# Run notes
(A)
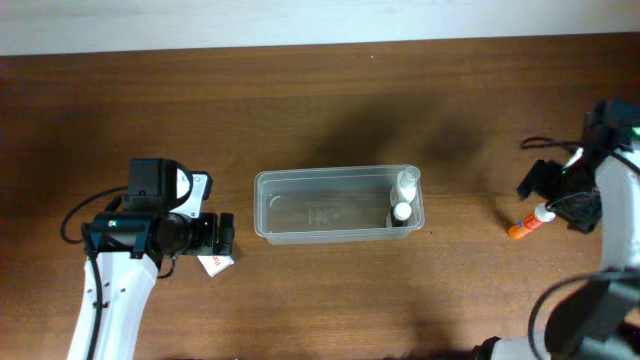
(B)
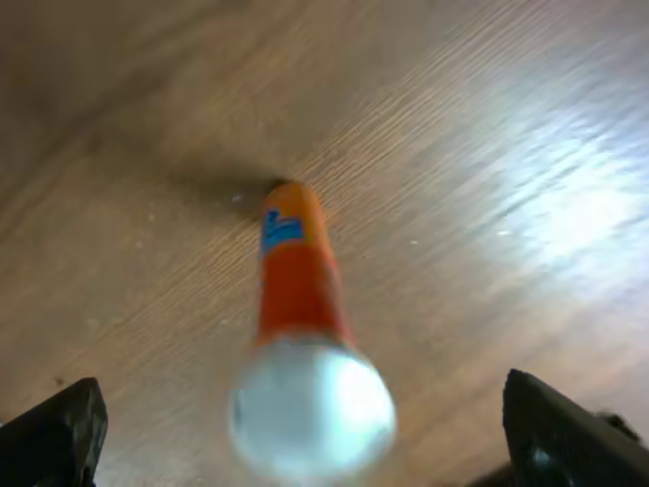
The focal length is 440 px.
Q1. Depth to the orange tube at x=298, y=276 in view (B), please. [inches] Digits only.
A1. 4.9

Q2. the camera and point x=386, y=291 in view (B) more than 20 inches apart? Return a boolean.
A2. False

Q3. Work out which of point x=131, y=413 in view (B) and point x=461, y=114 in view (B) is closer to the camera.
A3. point x=461, y=114 in view (B)

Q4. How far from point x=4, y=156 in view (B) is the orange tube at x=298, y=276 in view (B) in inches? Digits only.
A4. 6.5

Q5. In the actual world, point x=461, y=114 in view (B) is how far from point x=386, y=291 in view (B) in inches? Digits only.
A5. 3.8

